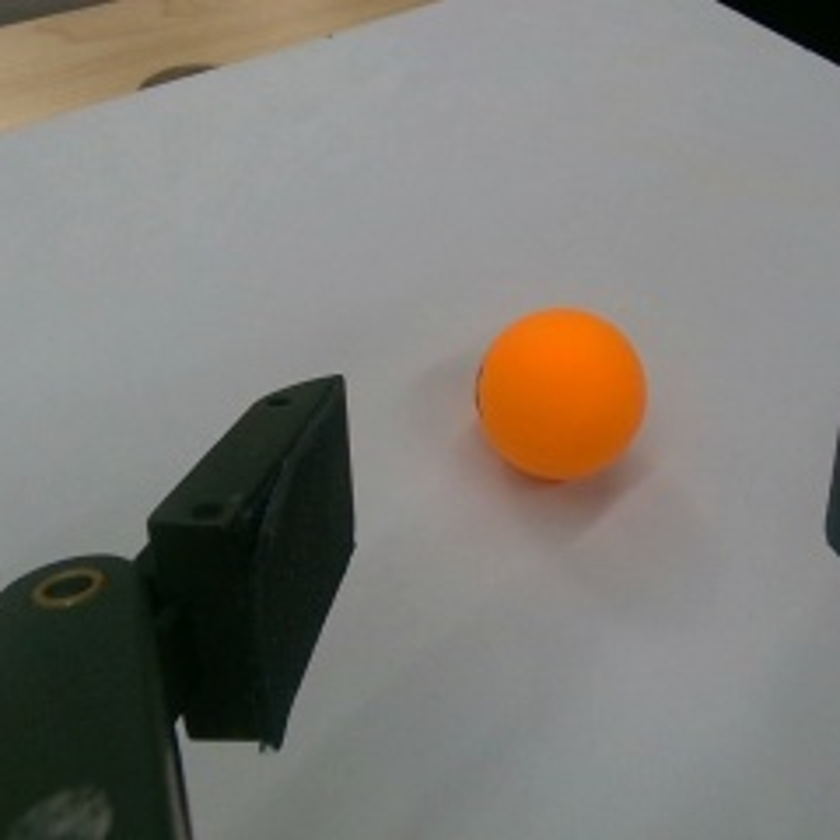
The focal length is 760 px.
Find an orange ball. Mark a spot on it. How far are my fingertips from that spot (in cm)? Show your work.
Where the fingertips would meet: pixel (582, 433), depth ≈ 11.2 cm
Orange ball: pixel (561, 397), depth ≈ 16.6 cm
Ahead = object depth − fingertip depth = 16.6 − 11.2 = 5.4 cm
Right of the fingertips ≈ 0.0 cm
Down from the fingertips ≈ -0.7 cm
Distance = √(ahead² + right² + down²) = √(5.4² + 0.0² + (-0.7)²) = 5.4 cm
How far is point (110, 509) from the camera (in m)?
0.166
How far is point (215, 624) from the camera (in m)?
0.069
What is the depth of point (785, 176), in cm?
29.5
